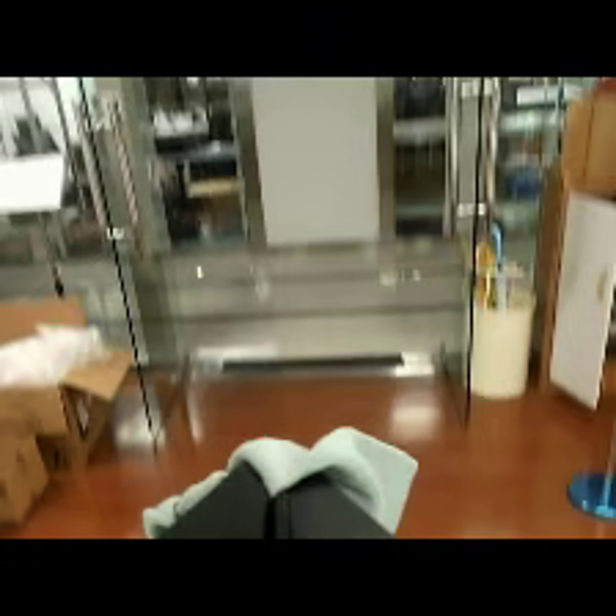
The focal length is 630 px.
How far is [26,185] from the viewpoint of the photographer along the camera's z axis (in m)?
2.299

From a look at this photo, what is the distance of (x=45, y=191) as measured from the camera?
2294 mm

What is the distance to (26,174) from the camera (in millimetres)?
2301
